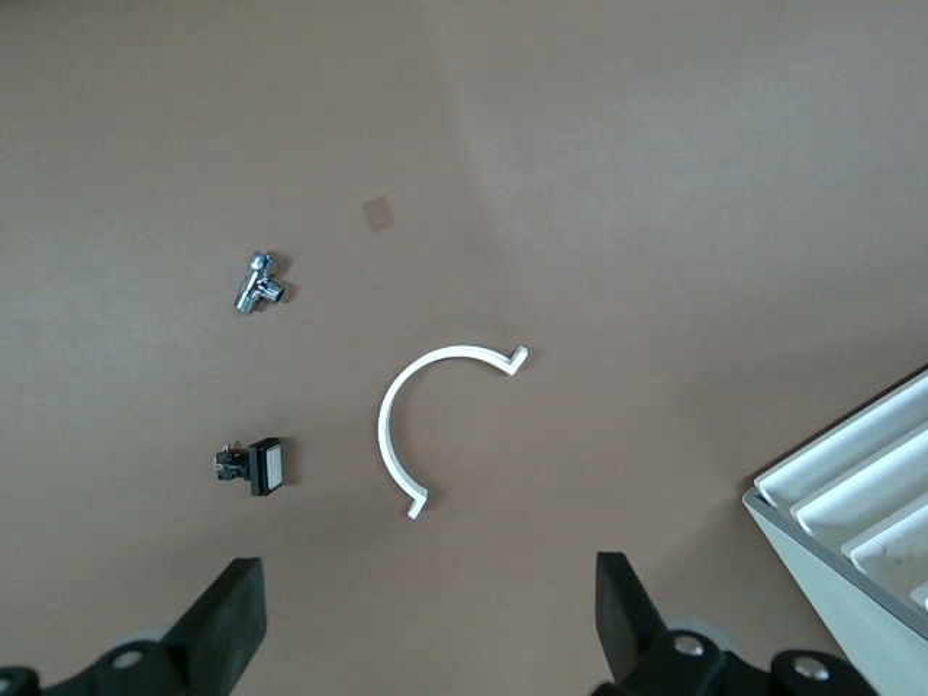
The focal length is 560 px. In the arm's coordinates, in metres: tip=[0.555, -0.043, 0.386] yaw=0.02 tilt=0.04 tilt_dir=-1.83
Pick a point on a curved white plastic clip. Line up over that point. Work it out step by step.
Curved white plastic clip: pixel (487, 355)
Where the gripper would land: (462, 369)
Offset right in the picture: about 0.024 m
Offset up in the picture: about 0.016 m
Picture right, in the arm's axes = (cos(yaw), sin(yaw)) = (cos(0.02), sin(0.02)) = (1.000, 0.020)
Picture up, in the arm's axes = (-sin(yaw), cos(yaw)) = (-0.020, 1.000)
Move = offset right * picture right + offset up * picture up = 0.024 * (1.000, 0.020) + 0.016 * (-0.020, 1.000) = (0.024, 0.016) m
Goal = tip + move = (0.555, -0.043) + (0.024, 0.016) = (0.579, -0.027) m
Distance to move = sqrt(0.024^2 + 0.016^2) = 0.029 m
Lined up before the move (within 0.02 m)? 0.029 >= 0.02, so no
